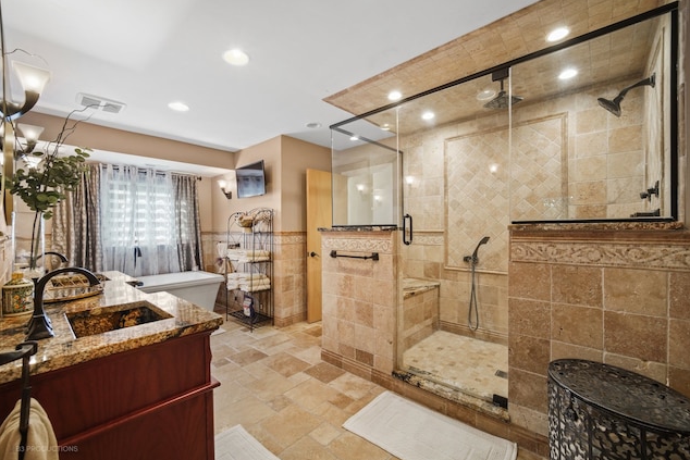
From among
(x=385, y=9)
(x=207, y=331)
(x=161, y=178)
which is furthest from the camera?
(x=161, y=178)

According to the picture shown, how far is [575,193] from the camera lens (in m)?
1.84

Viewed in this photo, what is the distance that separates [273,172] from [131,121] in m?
1.63

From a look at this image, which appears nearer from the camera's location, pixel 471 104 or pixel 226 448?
pixel 226 448

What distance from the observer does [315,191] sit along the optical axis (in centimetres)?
386

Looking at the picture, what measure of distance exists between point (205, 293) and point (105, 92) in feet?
8.36

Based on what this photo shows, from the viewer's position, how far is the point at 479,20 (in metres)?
1.61

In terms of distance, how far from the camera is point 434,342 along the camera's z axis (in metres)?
3.03

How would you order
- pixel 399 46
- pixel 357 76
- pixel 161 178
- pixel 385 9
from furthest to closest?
pixel 161 178
pixel 357 76
pixel 399 46
pixel 385 9

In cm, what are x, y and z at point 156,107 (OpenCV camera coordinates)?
(-188, -122, 276)

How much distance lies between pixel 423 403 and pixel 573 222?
5.21 feet

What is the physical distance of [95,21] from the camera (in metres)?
1.60

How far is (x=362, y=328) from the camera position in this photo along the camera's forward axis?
2.45m

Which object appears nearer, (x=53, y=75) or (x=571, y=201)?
(x=571, y=201)

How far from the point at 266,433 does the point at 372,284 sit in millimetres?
1283

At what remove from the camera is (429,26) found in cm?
168

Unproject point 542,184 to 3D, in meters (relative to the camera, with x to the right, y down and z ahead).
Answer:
(1.39, -0.32, 1.94)

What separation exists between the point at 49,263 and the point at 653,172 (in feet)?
18.7

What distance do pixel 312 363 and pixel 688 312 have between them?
251 cm

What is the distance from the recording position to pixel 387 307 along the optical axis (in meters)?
2.29

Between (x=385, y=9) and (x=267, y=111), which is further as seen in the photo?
(x=267, y=111)

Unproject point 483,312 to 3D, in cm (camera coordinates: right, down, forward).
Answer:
(153, 91, 304)

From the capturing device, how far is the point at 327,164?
4.24 meters
